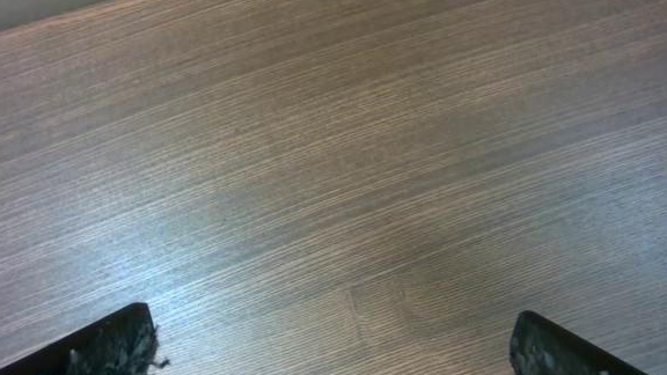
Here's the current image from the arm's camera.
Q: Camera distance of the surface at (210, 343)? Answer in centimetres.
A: around 26.5 centimetres
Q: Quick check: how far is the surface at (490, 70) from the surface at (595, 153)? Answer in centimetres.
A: around 10.4 centimetres
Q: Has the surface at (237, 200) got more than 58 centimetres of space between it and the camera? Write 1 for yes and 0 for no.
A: 0
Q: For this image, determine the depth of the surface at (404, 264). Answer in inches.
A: around 10.8 inches
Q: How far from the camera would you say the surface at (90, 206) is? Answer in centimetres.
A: around 28.5 centimetres
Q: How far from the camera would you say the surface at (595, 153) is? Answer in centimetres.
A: around 28.6 centimetres
